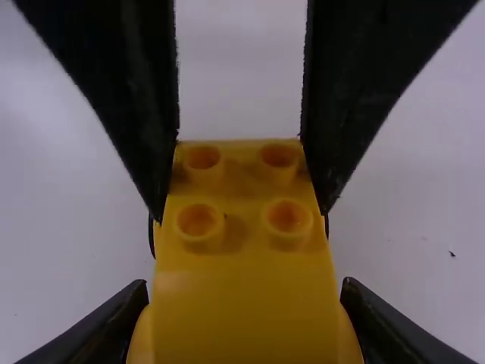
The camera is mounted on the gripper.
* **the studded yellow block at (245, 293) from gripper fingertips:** 4 cm.
